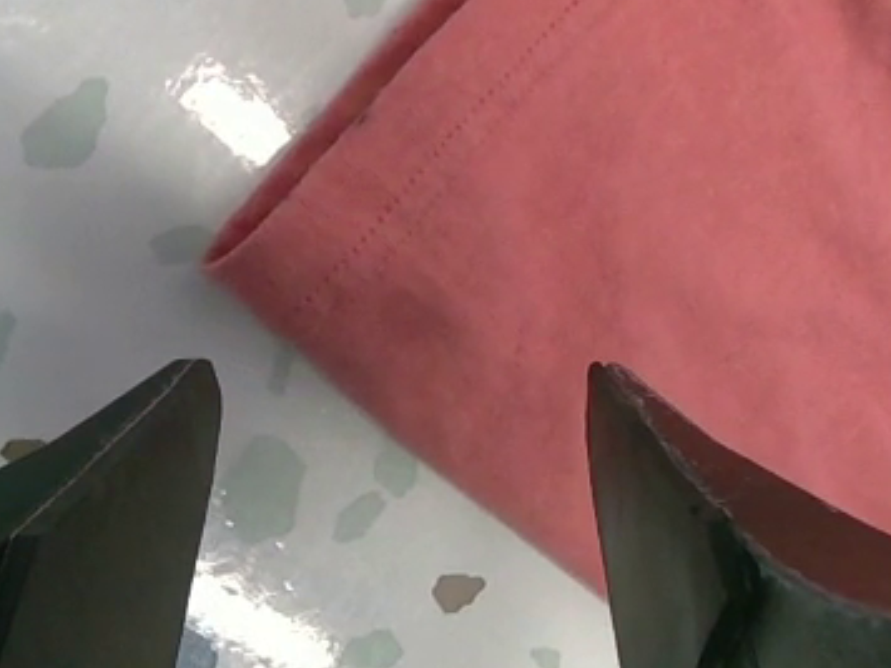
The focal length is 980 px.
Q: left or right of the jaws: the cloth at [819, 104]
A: right
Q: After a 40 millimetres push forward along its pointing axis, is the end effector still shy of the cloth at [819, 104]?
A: yes
